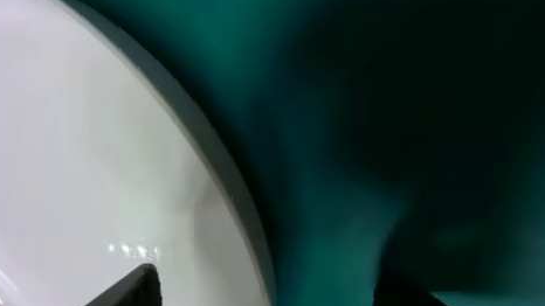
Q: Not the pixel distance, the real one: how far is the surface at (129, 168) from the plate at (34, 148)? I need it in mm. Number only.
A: 42
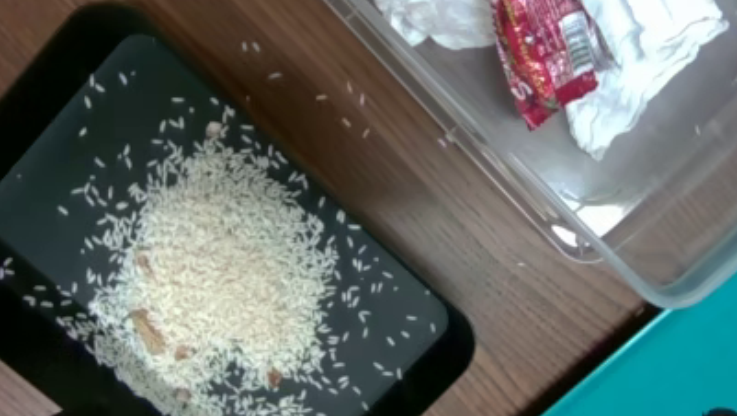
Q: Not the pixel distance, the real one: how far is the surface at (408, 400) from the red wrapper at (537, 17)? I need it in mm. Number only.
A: 233
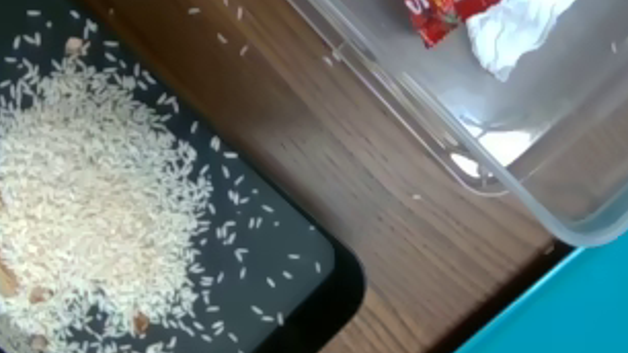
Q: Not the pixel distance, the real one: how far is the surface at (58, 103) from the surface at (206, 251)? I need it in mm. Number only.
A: 109
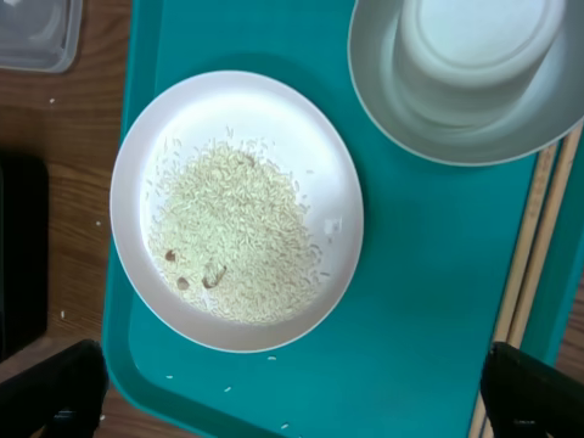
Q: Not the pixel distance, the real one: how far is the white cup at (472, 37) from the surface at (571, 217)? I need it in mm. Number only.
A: 122
